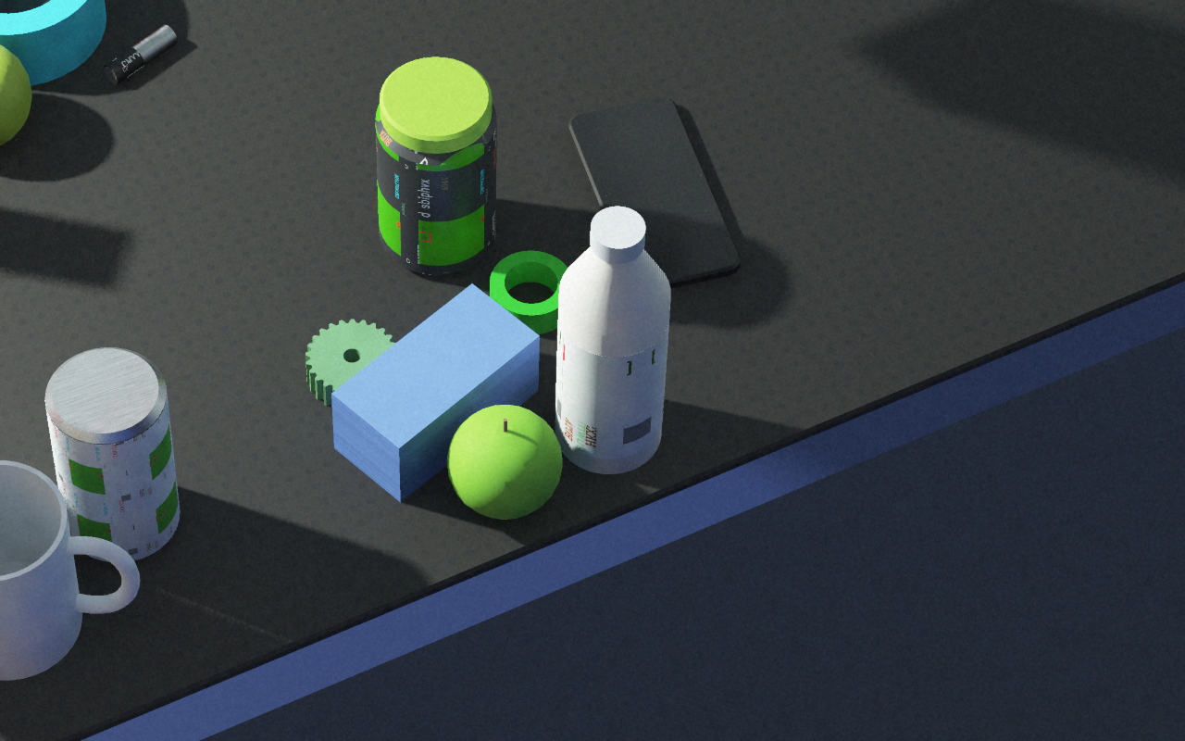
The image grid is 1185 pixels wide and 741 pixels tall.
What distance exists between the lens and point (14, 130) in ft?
7.33

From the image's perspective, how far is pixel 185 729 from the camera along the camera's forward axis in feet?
4.51

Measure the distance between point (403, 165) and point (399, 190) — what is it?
25 millimetres

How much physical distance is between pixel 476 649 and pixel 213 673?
632mm

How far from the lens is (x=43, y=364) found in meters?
2.16

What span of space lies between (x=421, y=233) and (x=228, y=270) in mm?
125

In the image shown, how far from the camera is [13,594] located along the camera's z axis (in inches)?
77.15

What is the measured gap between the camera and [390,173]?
214.2 centimetres

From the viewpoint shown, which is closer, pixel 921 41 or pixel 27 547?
pixel 27 547

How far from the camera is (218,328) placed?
2.18 m

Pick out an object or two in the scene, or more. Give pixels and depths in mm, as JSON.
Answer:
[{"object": "mug", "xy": [51, 582], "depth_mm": 1974}, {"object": "phone", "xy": [657, 185], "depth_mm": 2242}]

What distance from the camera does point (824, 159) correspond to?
226.9 cm

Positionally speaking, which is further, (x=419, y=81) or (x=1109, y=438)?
(x=419, y=81)

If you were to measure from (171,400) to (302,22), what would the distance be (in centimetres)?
30.8

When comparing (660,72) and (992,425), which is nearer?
(992,425)

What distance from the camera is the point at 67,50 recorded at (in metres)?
2.28

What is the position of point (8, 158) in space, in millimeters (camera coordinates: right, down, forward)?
(-359, -130, 2253)

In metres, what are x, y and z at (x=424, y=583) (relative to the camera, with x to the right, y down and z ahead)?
(-0.095, 0.120, 2.070)
